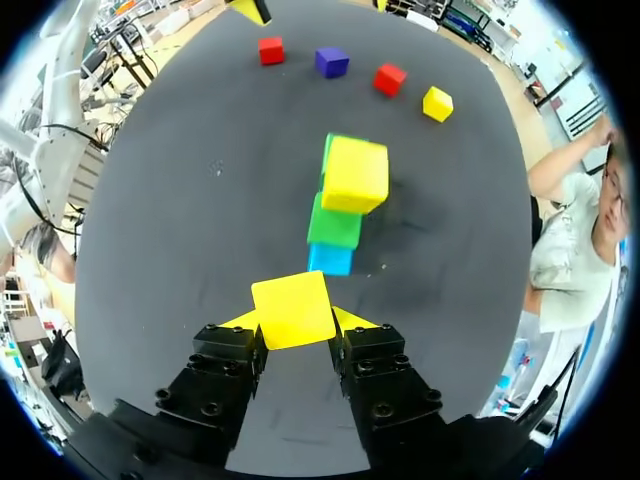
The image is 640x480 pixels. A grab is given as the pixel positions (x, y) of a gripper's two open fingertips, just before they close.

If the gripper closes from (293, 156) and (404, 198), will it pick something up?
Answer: Yes

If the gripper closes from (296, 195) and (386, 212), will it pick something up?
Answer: Yes

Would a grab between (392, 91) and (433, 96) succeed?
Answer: No

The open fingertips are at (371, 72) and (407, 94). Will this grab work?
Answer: Yes

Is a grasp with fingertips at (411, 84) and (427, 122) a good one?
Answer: No

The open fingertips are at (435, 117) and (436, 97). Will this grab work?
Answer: Yes

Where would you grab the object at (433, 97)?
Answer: [[411, 94], [456, 117]]

